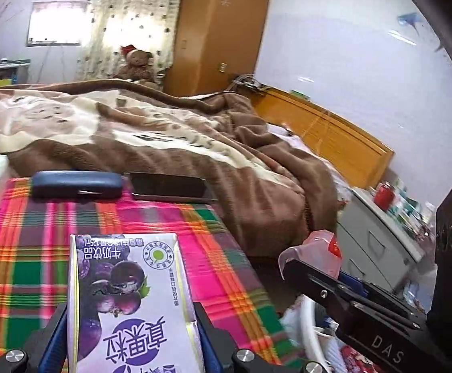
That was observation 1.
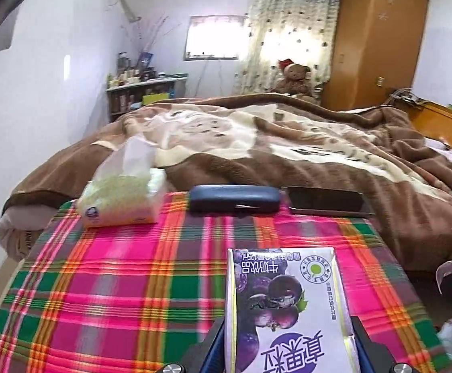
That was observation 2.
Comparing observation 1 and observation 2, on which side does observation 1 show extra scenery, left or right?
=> Right
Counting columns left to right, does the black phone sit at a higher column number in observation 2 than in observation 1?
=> Yes
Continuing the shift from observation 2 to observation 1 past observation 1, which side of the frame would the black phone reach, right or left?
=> Left
